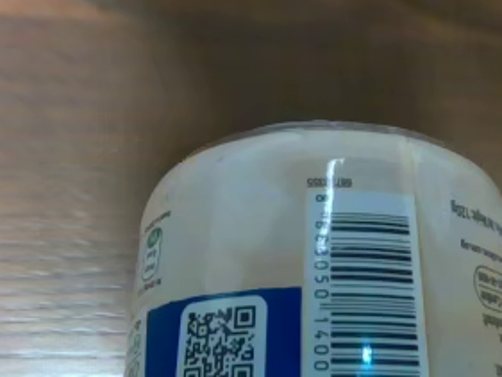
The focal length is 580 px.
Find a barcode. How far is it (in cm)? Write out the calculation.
Position in the image: (367, 365)
Edges: (306, 312), (422, 312)
Apparent size = 422 - 306 = 116 px
Physical size ≈ 1.4 cm
Depth = focal length × physical size / apparent size = 580 × 1.4 / 116 = 7.0 cm
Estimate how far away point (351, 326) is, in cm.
6.9
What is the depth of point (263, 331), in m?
0.07
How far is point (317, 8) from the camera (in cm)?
15.2
